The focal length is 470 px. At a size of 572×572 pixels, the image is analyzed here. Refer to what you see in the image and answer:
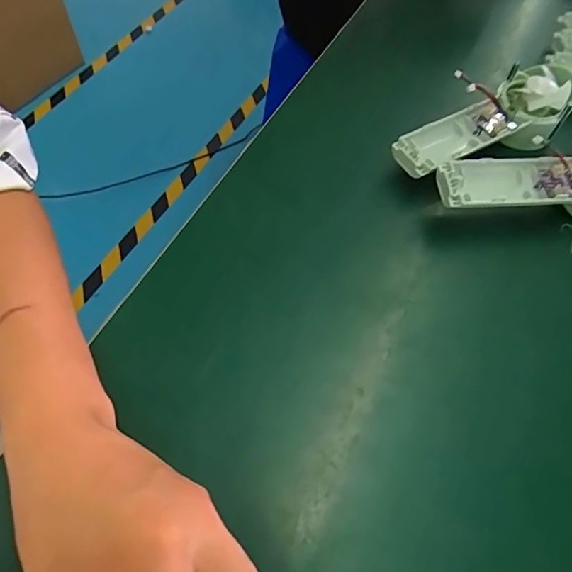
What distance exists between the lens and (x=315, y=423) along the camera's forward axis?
29.5cm

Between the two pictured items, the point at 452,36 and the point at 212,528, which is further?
the point at 452,36

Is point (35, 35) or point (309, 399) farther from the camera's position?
point (35, 35)

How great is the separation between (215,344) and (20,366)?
4.88 inches

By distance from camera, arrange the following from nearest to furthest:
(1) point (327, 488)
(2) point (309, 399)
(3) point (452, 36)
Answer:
(1) point (327, 488)
(2) point (309, 399)
(3) point (452, 36)

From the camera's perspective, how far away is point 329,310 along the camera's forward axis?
0.339 meters

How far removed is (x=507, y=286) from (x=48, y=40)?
1746mm

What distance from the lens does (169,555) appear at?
194 millimetres

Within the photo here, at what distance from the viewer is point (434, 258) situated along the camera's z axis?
370mm

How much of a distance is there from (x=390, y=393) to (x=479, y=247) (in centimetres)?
15.7

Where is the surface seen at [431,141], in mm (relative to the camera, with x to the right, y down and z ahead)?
(125, -124, 399)

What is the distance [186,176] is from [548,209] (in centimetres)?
119.0

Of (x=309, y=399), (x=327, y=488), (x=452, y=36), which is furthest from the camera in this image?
(x=452, y=36)

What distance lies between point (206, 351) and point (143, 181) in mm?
1203

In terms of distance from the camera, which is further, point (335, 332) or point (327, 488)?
point (335, 332)

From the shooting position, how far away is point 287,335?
1.101ft

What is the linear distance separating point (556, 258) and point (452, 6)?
1.366 feet

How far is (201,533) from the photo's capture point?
8.31 inches

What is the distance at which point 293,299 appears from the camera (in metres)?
0.349

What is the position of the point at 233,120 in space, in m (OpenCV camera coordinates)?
(-0.182, -0.576, 1.618)

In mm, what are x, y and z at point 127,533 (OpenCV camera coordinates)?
(-65, 101, 195)

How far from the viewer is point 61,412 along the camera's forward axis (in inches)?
9.60

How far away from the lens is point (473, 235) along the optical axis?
1.294 feet
